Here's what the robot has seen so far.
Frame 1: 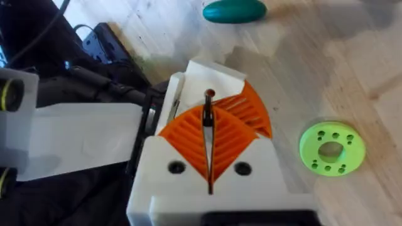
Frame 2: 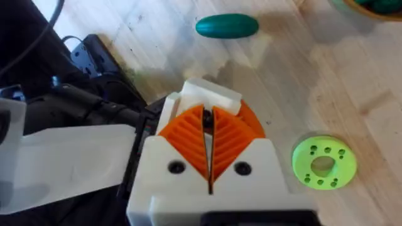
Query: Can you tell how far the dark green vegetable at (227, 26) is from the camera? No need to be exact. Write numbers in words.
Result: three hundred eighteen millimetres
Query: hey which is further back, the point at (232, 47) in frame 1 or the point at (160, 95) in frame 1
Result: the point at (232, 47) in frame 1
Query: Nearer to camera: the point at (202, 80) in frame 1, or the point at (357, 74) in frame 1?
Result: the point at (202, 80) in frame 1
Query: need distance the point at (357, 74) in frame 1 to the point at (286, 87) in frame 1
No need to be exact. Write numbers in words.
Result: ninety-six millimetres
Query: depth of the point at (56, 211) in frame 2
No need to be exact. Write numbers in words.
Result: one thousand seventy-two millimetres
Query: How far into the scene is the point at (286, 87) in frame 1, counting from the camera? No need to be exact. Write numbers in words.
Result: three hundred fifty-nine millimetres
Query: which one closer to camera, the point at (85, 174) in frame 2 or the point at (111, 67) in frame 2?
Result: the point at (85, 174) in frame 2
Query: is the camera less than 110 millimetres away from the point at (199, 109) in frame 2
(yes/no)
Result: no
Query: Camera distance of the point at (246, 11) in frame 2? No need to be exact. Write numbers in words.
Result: three hundred thirty-three millimetres
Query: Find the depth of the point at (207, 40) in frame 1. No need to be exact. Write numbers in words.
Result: three hundred seventy-three millimetres
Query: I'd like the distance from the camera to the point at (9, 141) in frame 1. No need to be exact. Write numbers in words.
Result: one hundred fifty-one millimetres
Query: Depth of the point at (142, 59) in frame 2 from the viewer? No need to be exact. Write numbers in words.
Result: four hundred one millimetres
